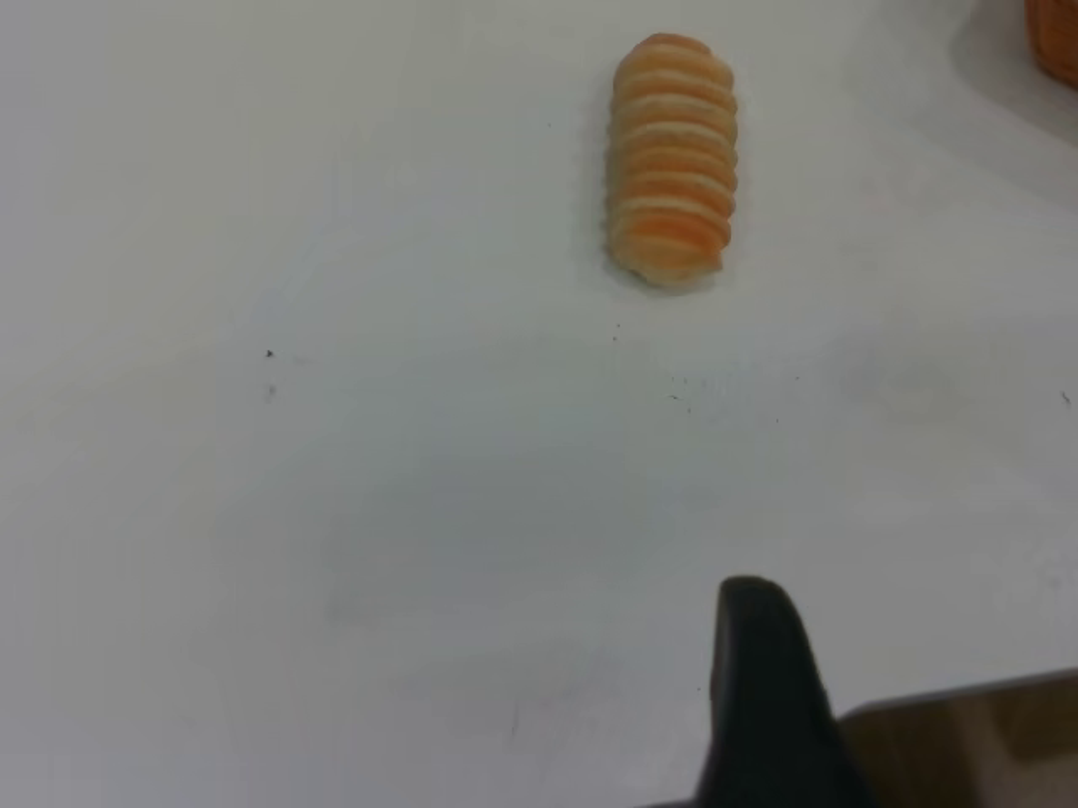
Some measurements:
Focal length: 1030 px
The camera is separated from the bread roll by 50 cm.
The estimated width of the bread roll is 6 cm.
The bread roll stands 4 cm high.
